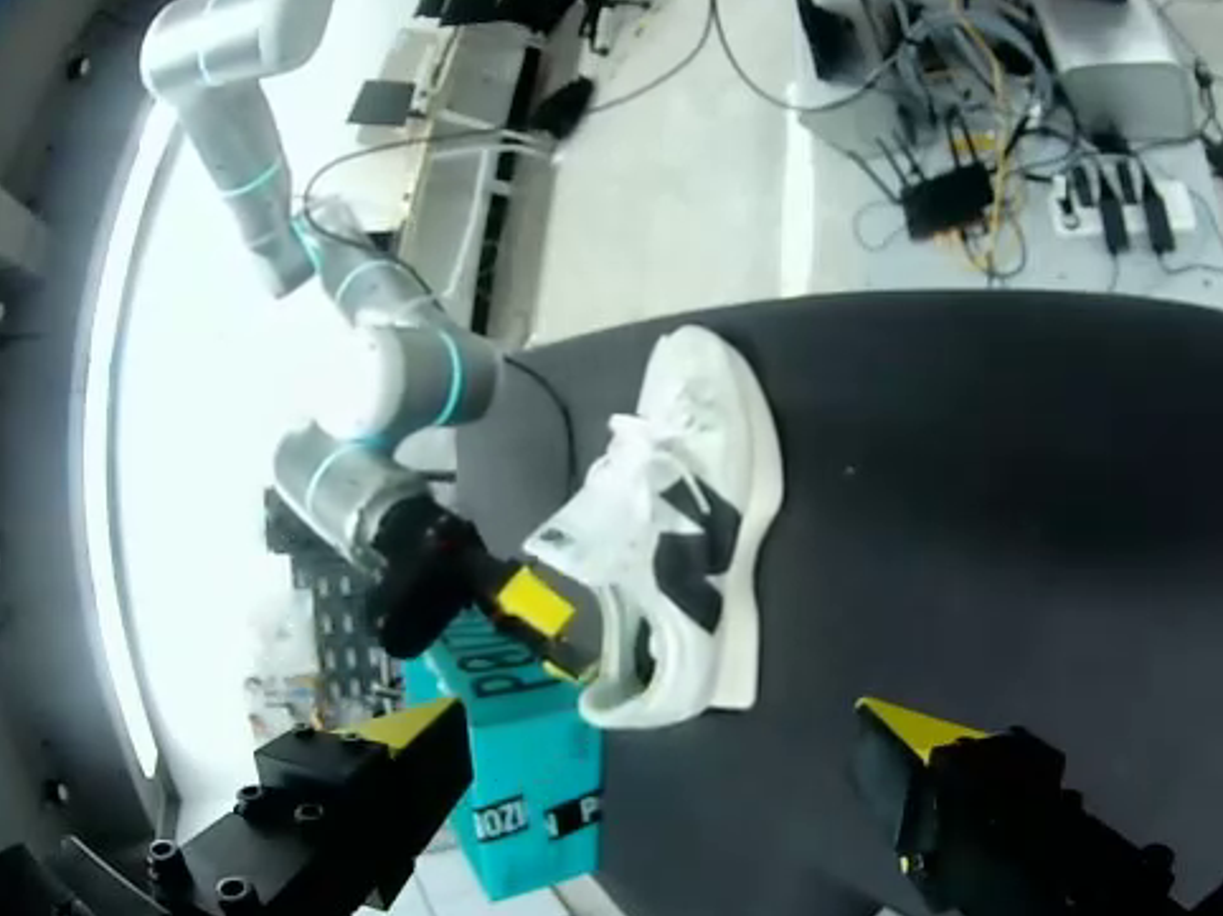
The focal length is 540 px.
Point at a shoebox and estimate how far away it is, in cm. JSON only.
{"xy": [526, 813], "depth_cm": 52.1}
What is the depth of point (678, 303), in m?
1.656
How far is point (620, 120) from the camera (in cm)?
196.7
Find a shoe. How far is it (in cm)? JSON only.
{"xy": [663, 531], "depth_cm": 34.4}
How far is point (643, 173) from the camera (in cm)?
181.9
